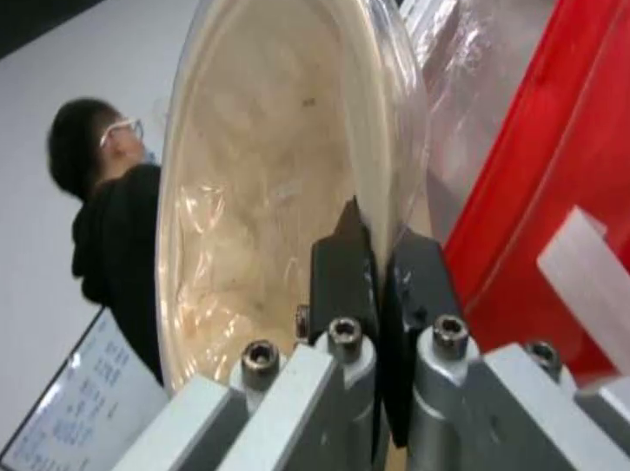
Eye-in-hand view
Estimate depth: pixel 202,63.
The camera is 18 cm from pixel 202,63.
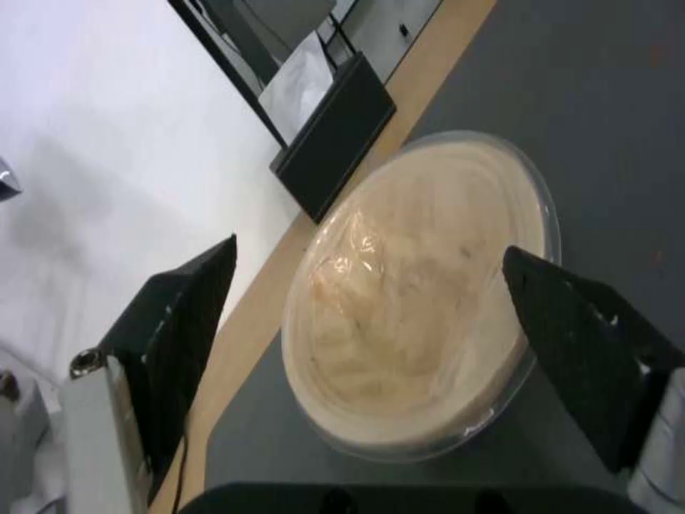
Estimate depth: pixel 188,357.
The camera is 9 cm from pixel 188,357.
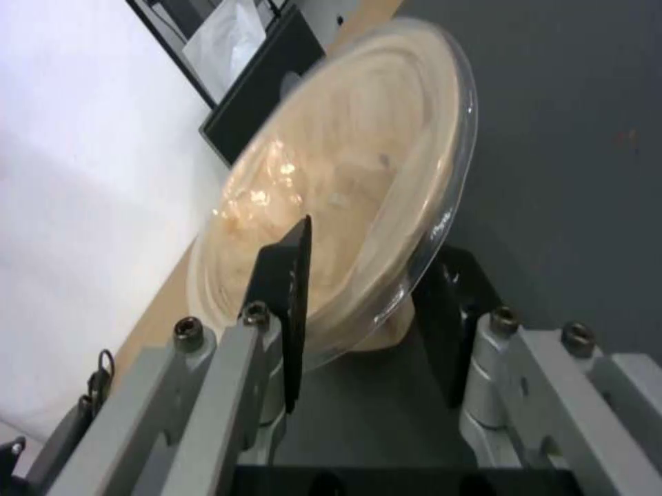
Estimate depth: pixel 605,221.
The camera is 12 cm from pixel 605,221.
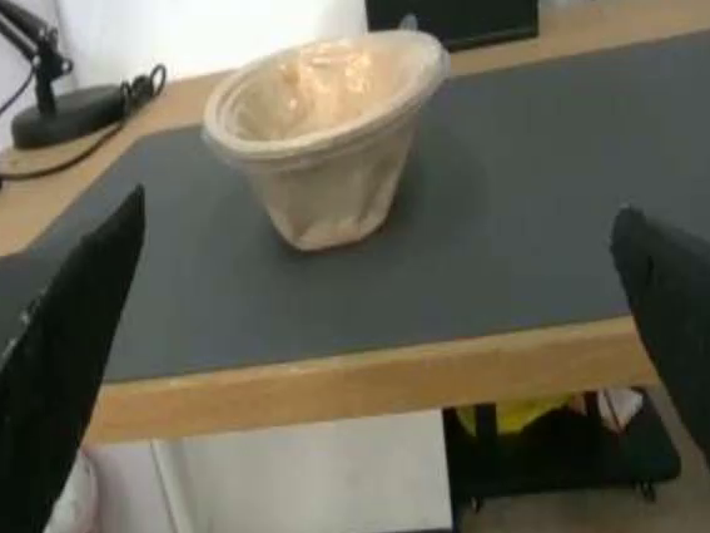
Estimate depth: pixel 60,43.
The camera is 92 cm from pixel 60,43.
